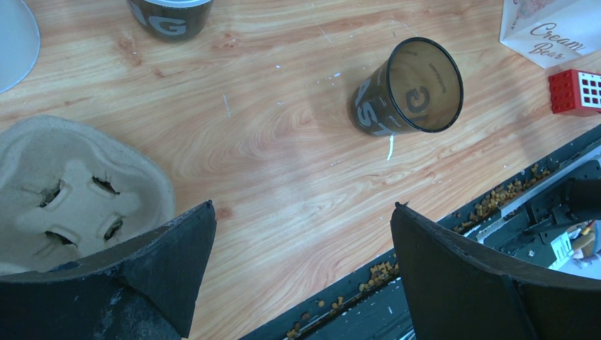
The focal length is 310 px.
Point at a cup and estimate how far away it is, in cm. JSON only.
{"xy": [407, 99], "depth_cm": 34.9}
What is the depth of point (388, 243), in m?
0.36
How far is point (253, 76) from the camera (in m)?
0.31
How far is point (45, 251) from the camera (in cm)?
19.5
